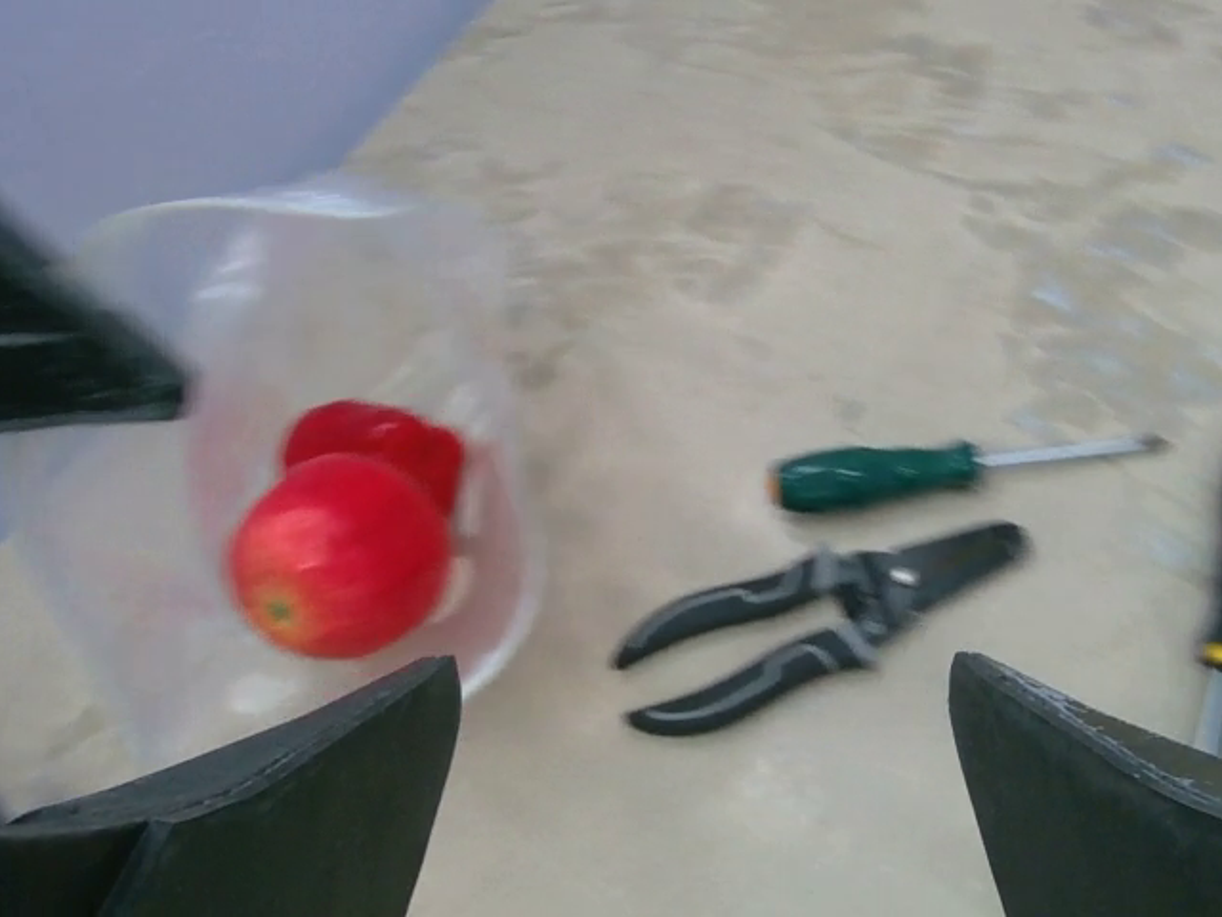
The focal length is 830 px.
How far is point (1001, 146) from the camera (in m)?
0.443
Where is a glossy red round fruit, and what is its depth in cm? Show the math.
Position in the image: (342, 539)
Endpoints: (265, 635), (415, 485)
Size in the image = sqrt((415 - 265)**2 + (635 - 485)**2) = 212 px
True size ~ 7.7 cm
Distance = focal length * true size / size in the image = 830 * 7.7 / 212 = 30.1 cm
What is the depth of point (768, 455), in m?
0.391
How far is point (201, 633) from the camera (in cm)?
44.2
